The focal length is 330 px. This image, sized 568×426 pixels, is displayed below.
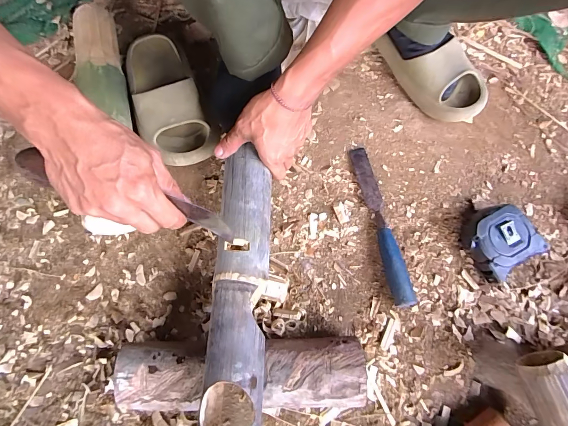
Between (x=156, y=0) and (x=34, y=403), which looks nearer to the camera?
(x=34, y=403)

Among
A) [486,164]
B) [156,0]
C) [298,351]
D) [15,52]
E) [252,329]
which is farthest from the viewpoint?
[156,0]

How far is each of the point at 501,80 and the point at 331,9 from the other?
37.4 cm

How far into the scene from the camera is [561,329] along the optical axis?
414 millimetres

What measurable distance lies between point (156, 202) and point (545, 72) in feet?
2.05

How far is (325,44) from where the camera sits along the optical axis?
31.9 cm

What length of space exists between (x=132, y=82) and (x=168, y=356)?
15.74 inches

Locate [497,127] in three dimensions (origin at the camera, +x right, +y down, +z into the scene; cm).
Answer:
(32.7, -13.0, 51.0)

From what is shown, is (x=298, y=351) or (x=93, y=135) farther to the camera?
(x=298, y=351)

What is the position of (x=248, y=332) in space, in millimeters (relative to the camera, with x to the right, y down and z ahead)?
(-35, 121, 337)

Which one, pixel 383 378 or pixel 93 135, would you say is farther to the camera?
pixel 383 378

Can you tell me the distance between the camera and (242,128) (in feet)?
1.27

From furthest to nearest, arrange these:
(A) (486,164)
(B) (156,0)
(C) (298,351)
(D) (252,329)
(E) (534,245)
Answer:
(B) (156,0) > (A) (486,164) > (E) (534,245) > (C) (298,351) > (D) (252,329)

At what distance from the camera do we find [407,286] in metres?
0.41

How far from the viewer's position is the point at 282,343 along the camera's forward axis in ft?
1.26

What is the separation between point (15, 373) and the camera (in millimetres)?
415

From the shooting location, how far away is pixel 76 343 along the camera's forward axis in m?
0.43

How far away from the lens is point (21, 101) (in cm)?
24.9

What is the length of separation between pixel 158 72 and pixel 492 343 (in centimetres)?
59.3

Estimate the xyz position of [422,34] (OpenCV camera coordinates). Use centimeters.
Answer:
(20.2, -25.9, 48.6)

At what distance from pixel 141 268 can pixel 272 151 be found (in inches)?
9.37

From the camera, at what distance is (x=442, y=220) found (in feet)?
1.52

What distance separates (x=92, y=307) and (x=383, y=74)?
0.56m
